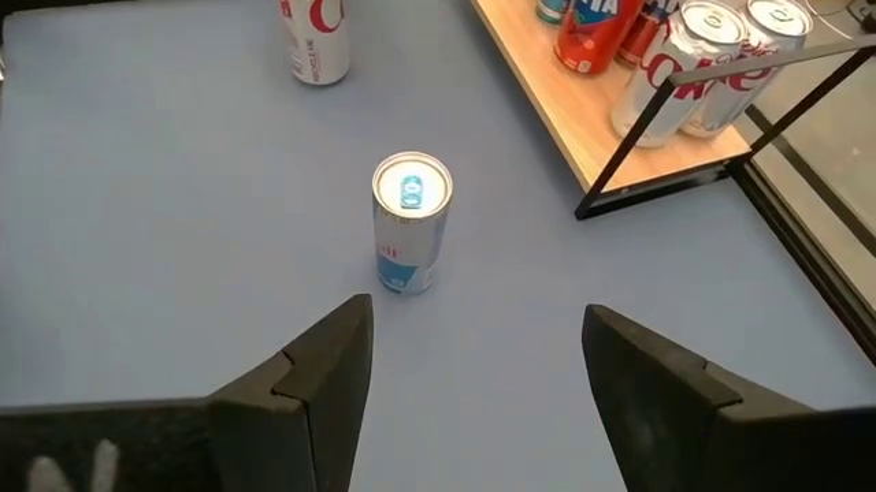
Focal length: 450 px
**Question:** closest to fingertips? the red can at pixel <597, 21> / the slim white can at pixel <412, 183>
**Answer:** the slim white can

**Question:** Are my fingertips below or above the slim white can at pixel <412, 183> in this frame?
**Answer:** below

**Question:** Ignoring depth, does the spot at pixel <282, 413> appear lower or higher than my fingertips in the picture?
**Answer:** lower

